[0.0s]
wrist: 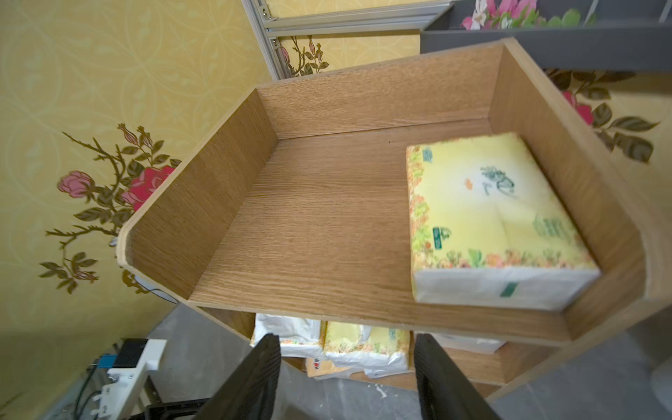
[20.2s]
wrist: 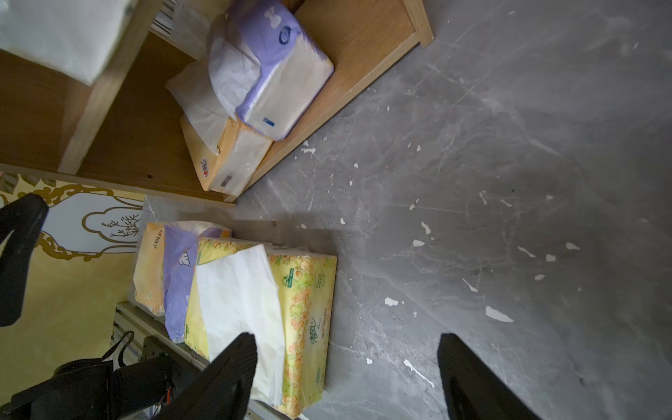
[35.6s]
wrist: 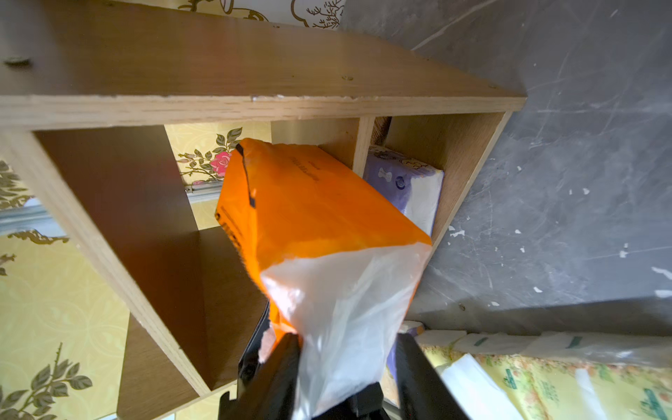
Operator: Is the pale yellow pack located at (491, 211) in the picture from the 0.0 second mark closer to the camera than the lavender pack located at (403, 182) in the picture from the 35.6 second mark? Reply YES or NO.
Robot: YES.
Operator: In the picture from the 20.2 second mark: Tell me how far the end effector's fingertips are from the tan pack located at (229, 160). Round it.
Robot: Roughly 24 cm.
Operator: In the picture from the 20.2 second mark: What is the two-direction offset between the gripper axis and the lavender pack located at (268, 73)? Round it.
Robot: 7 cm left and 10 cm up.
